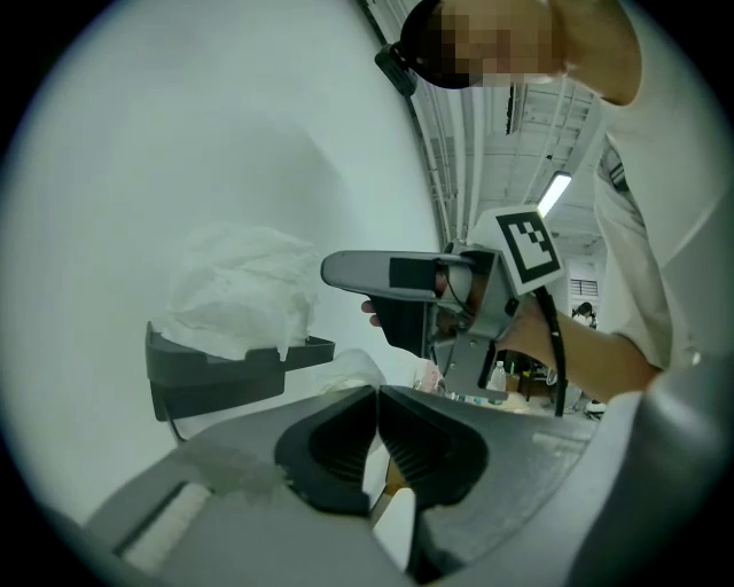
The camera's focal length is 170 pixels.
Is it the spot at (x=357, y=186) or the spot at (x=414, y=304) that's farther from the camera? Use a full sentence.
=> Between the spot at (x=357, y=186) and the spot at (x=414, y=304), the greater distance from the camera belongs to the spot at (x=357, y=186).
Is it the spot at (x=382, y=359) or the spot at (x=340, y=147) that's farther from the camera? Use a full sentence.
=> Between the spot at (x=382, y=359) and the spot at (x=340, y=147), the greater distance from the camera belongs to the spot at (x=382, y=359).
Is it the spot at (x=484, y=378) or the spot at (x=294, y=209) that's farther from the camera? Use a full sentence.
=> Between the spot at (x=484, y=378) and the spot at (x=294, y=209), the greater distance from the camera belongs to the spot at (x=294, y=209).
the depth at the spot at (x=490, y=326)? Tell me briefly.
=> The camera depth at the spot at (x=490, y=326) is 99 millimetres.
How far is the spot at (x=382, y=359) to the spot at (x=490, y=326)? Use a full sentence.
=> Going straight from the spot at (x=382, y=359) to the spot at (x=490, y=326) covers 541 millimetres.
